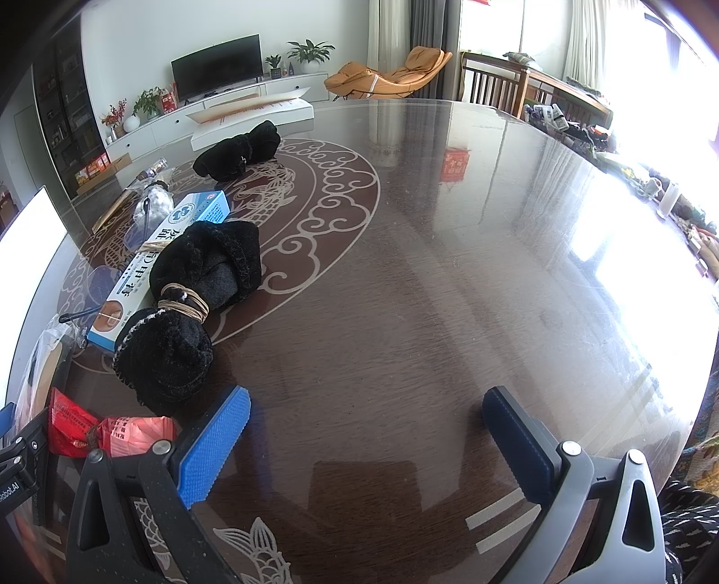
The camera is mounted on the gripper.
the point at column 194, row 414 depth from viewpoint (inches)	4.3
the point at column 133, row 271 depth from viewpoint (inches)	5.3
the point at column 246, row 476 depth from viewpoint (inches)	3.7
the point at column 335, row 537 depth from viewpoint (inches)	3.2
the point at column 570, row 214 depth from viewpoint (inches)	8.6
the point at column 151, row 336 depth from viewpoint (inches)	3.5
